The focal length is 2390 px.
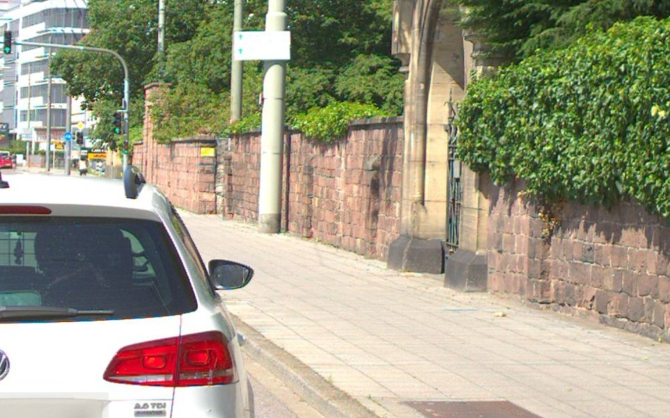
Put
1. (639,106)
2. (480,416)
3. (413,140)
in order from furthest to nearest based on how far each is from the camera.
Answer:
(413,140), (639,106), (480,416)

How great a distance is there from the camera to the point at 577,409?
1371 centimetres

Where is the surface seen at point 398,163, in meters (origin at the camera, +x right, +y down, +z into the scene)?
(0.86, -0.62, 32.62)

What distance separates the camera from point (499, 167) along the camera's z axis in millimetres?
25210

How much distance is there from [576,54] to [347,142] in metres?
16.0

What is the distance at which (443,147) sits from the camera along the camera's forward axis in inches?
1151

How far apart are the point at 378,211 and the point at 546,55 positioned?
36.6 feet

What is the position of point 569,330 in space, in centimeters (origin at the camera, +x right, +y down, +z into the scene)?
(193, 99, 1982)

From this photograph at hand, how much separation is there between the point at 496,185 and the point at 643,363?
839cm

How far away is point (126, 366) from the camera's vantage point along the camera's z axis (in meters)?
7.40

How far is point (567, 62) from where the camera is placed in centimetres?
2098

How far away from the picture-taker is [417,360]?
55.0 feet

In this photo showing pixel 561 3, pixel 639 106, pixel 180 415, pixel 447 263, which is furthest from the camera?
pixel 447 263

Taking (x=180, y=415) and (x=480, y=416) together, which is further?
(x=480, y=416)

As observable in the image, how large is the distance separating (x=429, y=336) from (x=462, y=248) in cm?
789

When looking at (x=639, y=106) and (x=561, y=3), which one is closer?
(x=639, y=106)

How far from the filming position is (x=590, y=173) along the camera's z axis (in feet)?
68.0

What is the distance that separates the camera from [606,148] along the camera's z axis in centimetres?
1993

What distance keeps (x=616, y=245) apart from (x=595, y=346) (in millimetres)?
3187

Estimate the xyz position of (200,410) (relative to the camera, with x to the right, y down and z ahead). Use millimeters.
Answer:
(-400, 597, 7092)

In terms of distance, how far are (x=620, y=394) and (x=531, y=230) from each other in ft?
28.3

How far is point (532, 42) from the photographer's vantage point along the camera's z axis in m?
24.7

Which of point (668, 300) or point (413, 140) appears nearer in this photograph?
point (668, 300)
